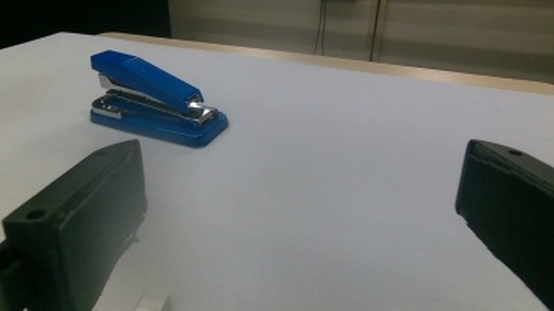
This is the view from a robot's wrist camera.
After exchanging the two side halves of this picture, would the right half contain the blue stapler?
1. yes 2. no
1.

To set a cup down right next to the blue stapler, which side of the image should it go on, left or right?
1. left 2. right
1.

